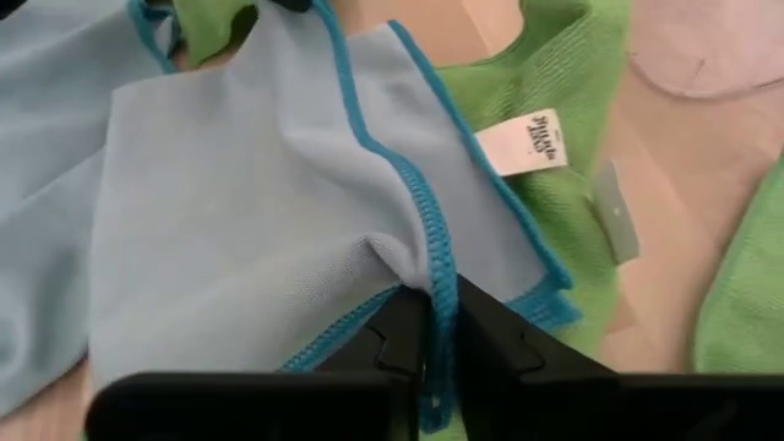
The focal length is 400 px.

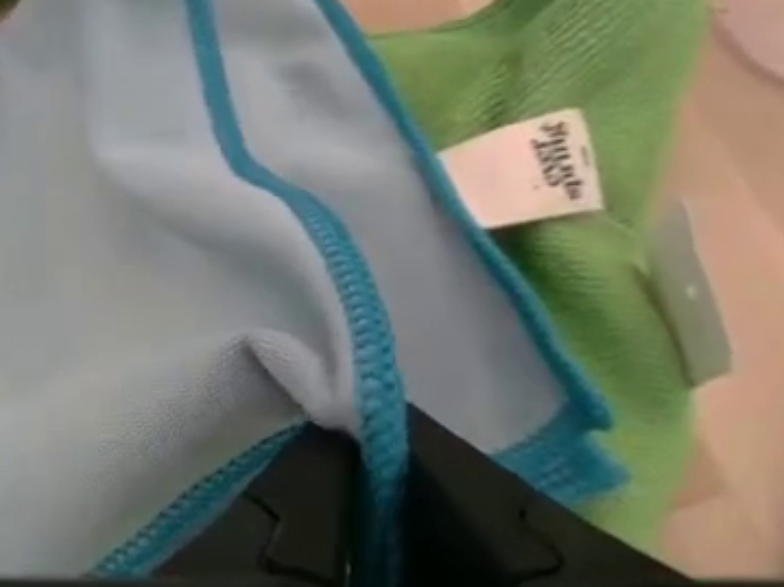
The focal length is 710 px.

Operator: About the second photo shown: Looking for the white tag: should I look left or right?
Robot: Right
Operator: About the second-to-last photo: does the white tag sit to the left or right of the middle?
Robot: Right
